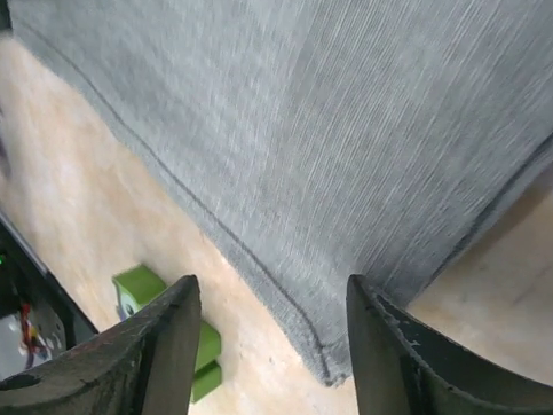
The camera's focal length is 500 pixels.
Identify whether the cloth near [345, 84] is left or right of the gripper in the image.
right
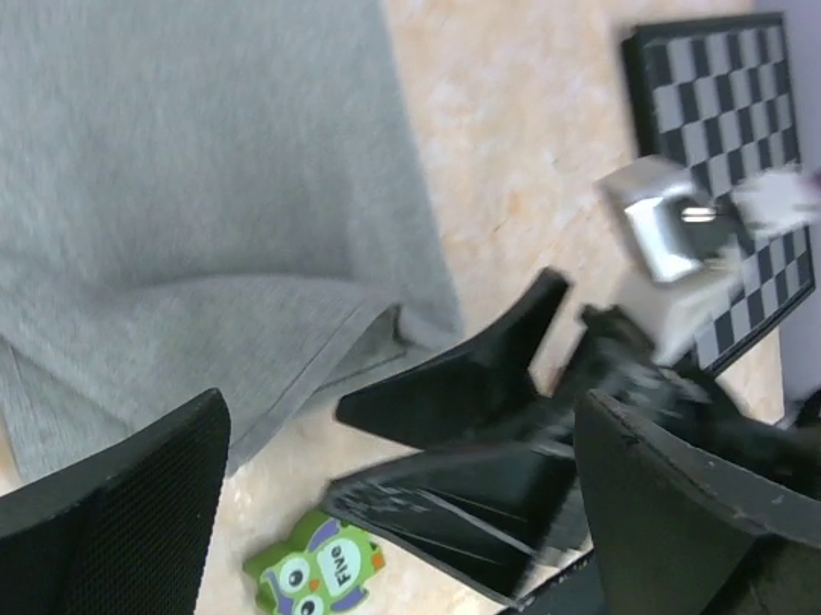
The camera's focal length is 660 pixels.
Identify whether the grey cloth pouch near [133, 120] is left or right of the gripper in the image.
left
